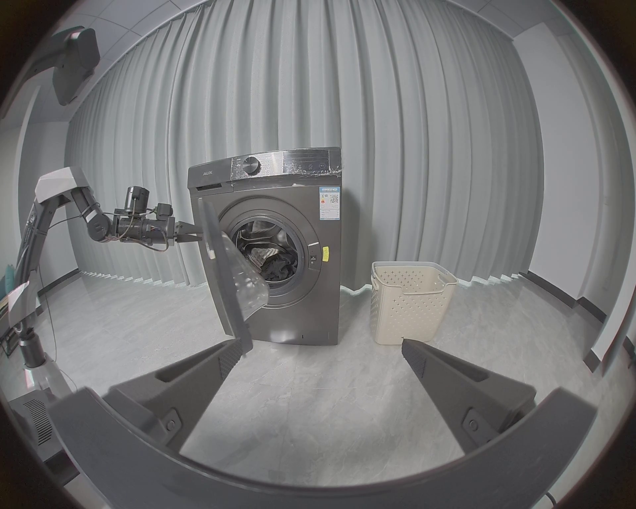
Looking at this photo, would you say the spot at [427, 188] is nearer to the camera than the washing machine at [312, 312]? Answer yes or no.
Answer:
no
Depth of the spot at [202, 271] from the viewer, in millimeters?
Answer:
1327 mm
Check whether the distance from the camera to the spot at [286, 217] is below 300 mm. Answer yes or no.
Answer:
no
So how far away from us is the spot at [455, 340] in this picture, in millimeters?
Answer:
706 mm
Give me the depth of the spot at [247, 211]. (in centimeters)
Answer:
58.8 cm
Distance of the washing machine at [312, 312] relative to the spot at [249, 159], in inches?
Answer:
24.8 in
